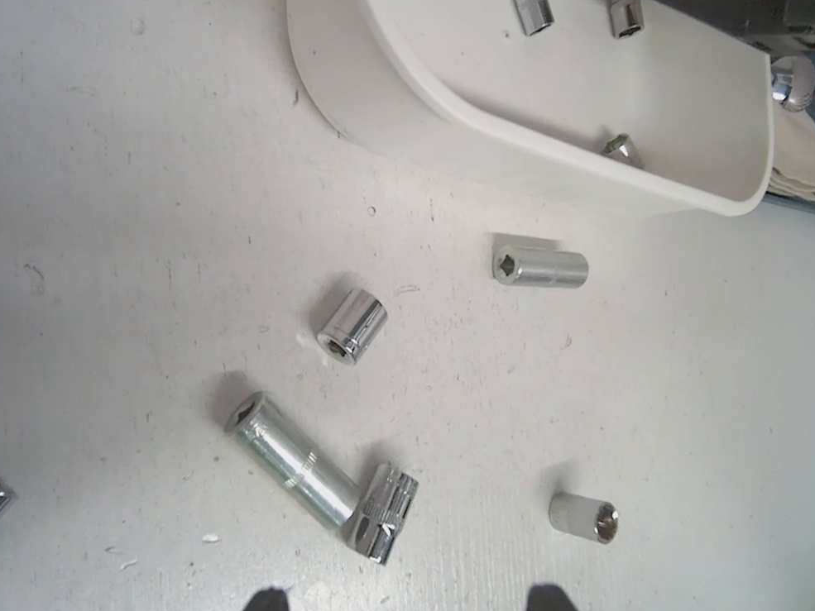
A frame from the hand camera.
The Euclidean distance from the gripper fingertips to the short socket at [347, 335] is 10.2 cm.
